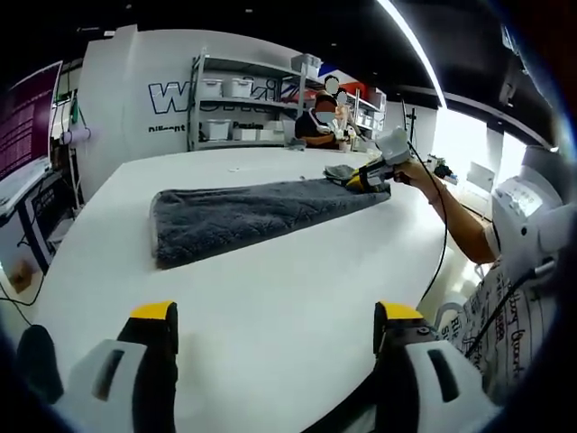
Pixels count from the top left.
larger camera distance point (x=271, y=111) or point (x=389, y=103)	point (x=389, y=103)
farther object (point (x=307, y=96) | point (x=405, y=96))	point (x=405, y=96)
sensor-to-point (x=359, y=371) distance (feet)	0.3
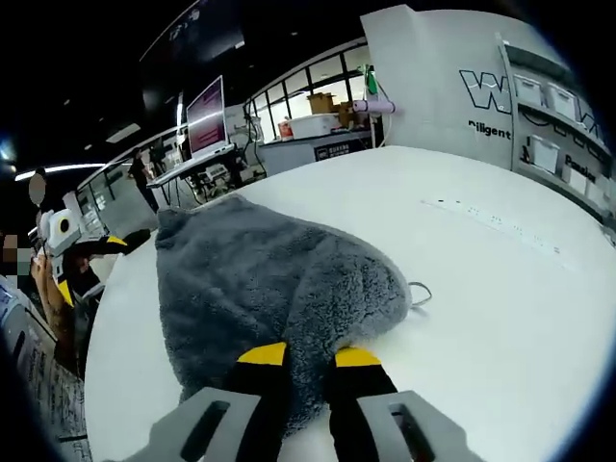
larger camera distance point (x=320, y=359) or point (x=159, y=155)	point (x=159, y=155)
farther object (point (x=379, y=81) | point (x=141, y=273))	point (x=379, y=81)
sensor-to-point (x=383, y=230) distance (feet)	0.8
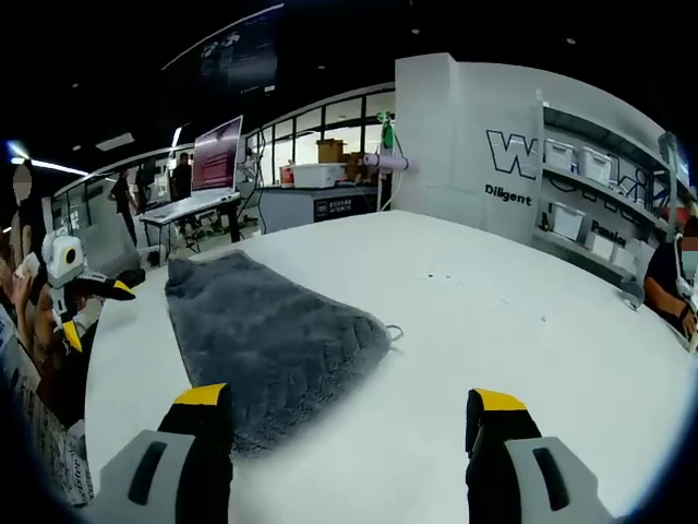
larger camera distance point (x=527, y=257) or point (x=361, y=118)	point (x=361, y=118)
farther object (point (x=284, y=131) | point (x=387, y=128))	point (x=284, y=131)
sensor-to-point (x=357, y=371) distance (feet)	0.6
